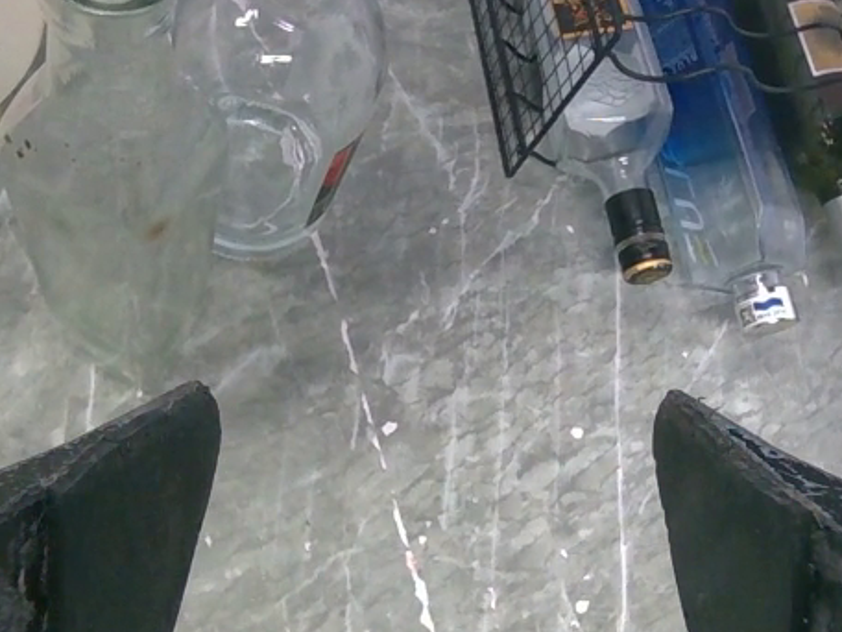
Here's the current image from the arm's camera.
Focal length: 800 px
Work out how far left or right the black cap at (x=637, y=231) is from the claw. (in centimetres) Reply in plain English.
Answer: For the fingers to line up with the black cap at (x=637, y=231), the hand should shift 10.0 centimetres to the right.
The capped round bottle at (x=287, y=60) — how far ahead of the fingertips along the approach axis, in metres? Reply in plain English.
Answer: Counting only the direction the gripper points, the capped round bottle at (x=287, y=60) is ahead of the jaw tips by 0.185 metres.
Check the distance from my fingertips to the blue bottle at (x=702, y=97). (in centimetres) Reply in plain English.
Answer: Measured from the fingertips, the blue bottle at (x=702, y=97) is 40.4 centimetres away.
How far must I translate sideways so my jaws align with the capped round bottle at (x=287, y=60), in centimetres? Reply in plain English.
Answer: Laterally, the capped round bottle at (x=287, y=60) lies away from the gripper tips by 6.5 centimetres to the left.
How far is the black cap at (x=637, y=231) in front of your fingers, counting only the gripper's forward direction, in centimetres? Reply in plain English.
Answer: Along where the gripper points, the separation between its tips and the black cap at (x=637, y=231) is 23.5 centimetres.
